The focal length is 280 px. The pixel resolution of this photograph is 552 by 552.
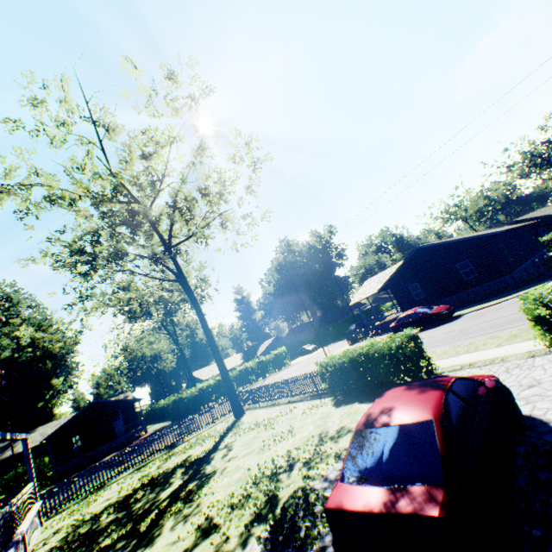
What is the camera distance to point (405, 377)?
11.2m

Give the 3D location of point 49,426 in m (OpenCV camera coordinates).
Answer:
(-31.97, 21.25, 38.97)

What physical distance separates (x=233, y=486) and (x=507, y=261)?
27.2 m

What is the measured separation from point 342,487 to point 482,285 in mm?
26870

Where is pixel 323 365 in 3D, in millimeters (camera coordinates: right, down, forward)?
(2327, 4339, 13414)

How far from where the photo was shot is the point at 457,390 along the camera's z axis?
4434 millimetres

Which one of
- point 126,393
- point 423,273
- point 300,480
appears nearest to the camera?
point 300,480

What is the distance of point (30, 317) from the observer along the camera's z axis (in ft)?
172

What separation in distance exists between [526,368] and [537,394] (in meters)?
1.79

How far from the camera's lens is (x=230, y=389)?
65.0 feet

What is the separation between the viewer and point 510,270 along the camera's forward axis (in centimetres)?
2297

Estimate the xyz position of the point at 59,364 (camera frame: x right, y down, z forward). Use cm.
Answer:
(-4534, 1848, 5769)

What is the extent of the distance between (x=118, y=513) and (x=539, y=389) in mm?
14265

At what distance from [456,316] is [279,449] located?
17.5 metres

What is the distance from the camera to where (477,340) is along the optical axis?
11.9 metres

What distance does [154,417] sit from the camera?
2056 inches

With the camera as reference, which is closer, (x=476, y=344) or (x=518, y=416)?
(x=518, y=416)

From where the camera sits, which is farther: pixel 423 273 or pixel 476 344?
pixel 423 273

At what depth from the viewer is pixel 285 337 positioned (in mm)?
59531

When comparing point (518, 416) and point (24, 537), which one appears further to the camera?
point (24, 537)

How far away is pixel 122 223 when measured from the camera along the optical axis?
19.5 m

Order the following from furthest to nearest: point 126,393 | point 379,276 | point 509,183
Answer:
point 509,183 > point 126,393 > point 379,276

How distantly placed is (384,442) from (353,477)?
2.03 ft
